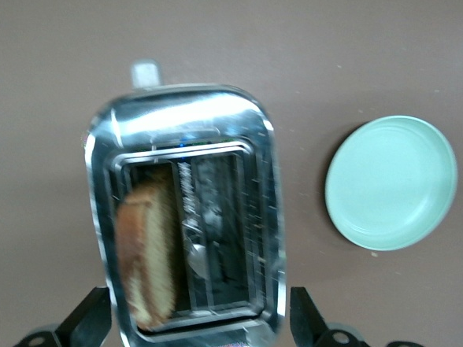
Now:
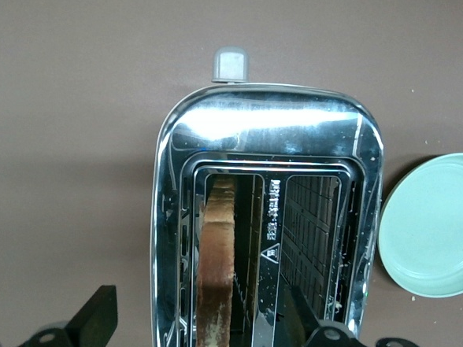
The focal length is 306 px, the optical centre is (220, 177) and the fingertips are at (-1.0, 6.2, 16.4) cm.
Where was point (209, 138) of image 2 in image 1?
[122, 137]
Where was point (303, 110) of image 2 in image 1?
[193, 104]
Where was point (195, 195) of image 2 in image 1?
[120, 184]
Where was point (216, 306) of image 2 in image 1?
[134, 264]
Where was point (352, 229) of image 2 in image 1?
[257, 194]
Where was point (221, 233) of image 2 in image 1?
[134, 209]
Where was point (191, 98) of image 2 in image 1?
[104, 108]
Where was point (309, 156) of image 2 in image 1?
[208, 140]
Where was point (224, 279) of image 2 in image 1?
[136, 243]
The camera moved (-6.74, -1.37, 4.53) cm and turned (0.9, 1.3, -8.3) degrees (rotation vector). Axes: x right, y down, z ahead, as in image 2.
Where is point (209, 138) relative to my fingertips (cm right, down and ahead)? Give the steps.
Same point in image 1: (122, 137)
Lens distortion: small
Without the rotation = (122, 137) rotated by (-0.9, -1.3, 8.3) degrees = (121, 127)
Shift in x = 121 - 209 = -88 px
Pixels from centre = 121 - 220 = -99 px
Depth = (focal length × move right - pixels from centre × move ahead) / shift = (306 × (-6.74) - (-99) × 4.53) / (-88) = (-2062.44 - (-448.47)) / (-88) = -1613.97 / (-88) = 18.3 cm
Right of the camera = (x - centre x) × depth / focal length = (209 - 220) × 18.3 / 306 = -0.7 cm
Down from the camera = (y - centre y) × depth / focal length = (138 - 177) × 18.3 / 306 = -2.3 cm
Offset = (right, down, depth) - fingertips = (-0.7, -2.3, 18.3) - (-1.0, 6.2, 16.4) = (0.3, -8.5, 1.9) cm
Is that point where the fingertips would close? no
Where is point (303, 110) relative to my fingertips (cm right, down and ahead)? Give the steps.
Same point in image 1: (193, 104)
Lens distortion: small
Without the rotation = (193, 104) rotated by (-0.9, -1.3, 8.3) degrees = (197, 105)
Shift in x = 197 - 303 = -106 px
Pixels from centre = 197 - 220 = -23 px
Depth = (focal length × move right - pixels from centre × move ahead) / shift = (306 × (-6.74) - (-23) × 4.53) / (-106) = (-2062.44 - (-104.19)) / (-106) = -1958.25 / (-106) = 18.5 cm
Right of the camera = (x - centre x) × depth / focal length = (303 - 220) × 18.5 / 306 = 5.0 cm
Down from the camera = (y - centre y) × depth / focal length = (110 - 177) × 18.5 / 306 = -4.1 cm
Offset = (right, down, depth) - fingertips = (5.0, -4.1, 18.5) - (-1.0, 6.2, 16.4) = (6.0, -10.3, 2.1) cm
Is that point where the fingertips would close? no
